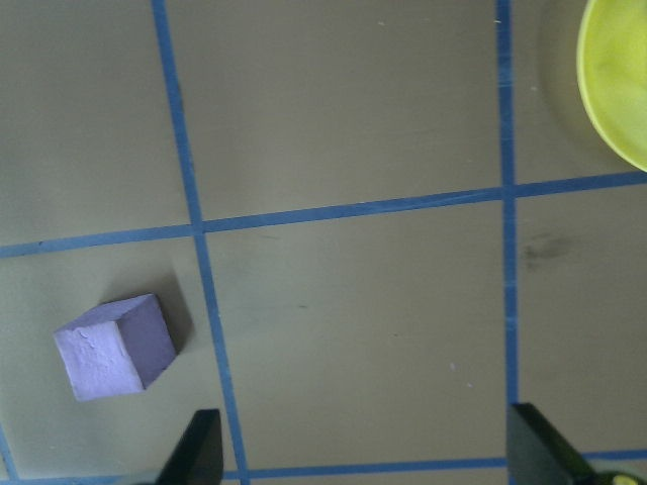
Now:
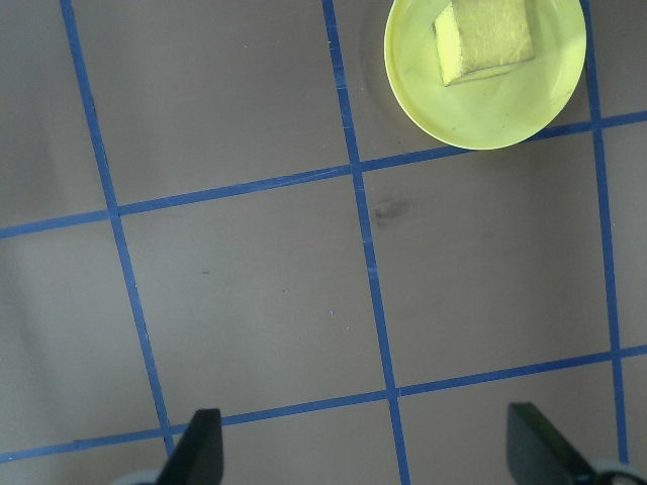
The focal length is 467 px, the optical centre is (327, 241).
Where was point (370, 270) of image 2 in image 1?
[508, 320]
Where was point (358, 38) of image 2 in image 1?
[537, 18]
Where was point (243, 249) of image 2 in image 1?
[351, 282]
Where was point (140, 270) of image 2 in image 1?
[224, 297]
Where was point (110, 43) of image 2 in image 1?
[202, 12]
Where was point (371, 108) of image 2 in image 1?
[541, 115]
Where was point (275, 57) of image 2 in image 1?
[418, 39]
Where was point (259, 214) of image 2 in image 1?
[376, 242]
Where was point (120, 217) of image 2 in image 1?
[205, 235]
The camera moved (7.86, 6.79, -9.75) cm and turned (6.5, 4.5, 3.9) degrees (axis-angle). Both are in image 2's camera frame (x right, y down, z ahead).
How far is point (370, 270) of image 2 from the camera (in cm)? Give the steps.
Match in image 1: (508, 320)
Lens distortion: small
With the camera's turn undone = (508, 320) rotated by (-6.5, -4.5, -3.9) degrees = (477, 361)
Parallax in x = 477 − 370 = 107 px
Pixels from centre = 477 − 327 = 150 px
Depth = (focal length × move right − pixels from centre × move ahead) / parallax = (467 × 7.86 − 150 × (-9.75)) / 107 = (3670.62 − (-1462.5)) / 107 = 5133.12 / 107 = 48.0 cm
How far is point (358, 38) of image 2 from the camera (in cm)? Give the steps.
Match in image 1: (537, 18)
Lens distortion: small
With the camera's turn undone = (537, 18) rotated by (-6.5, -4.5, -3.9) degrees = (473, 74)
Parallax in x = 473 − 358 = 115 px
Pixels from centre = 473 − 327 = 146 px
Depth = (focal length × move right − pixels from centre × move ahead) / parallax = (467 × 7.86 − 146 × (-9.75)) / 115 = (3670.62 − (-1423.5)) / 115 = 5094.12 / 115 = 44.3 cm
